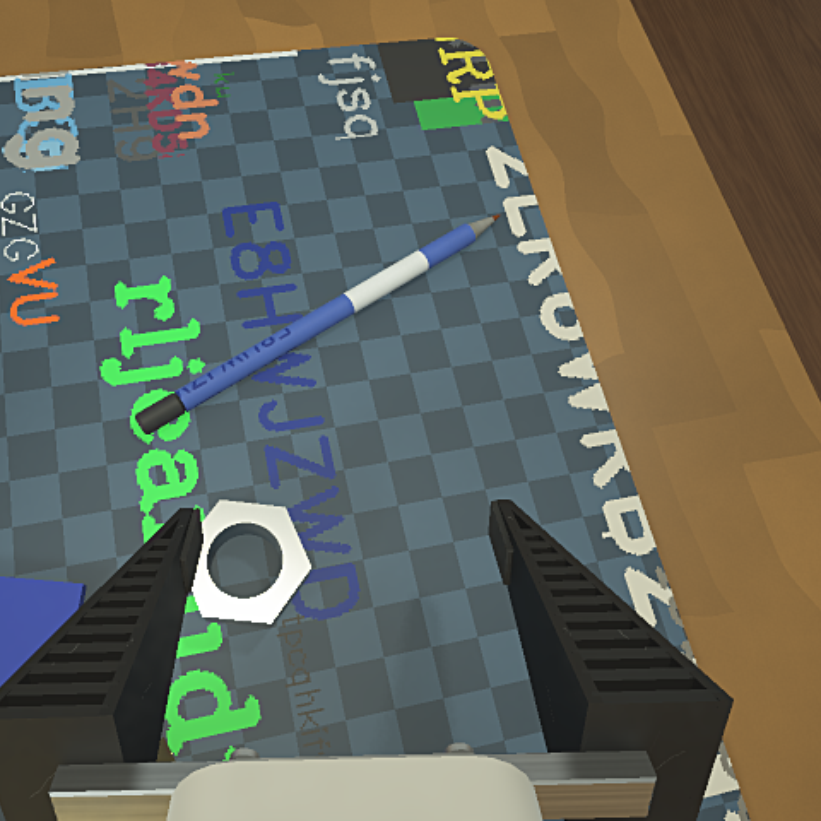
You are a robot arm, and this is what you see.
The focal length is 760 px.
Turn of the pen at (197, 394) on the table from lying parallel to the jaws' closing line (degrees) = 34
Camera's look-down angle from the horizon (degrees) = 67
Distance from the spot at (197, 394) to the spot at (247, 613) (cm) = 7.0
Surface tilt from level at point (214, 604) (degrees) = 0
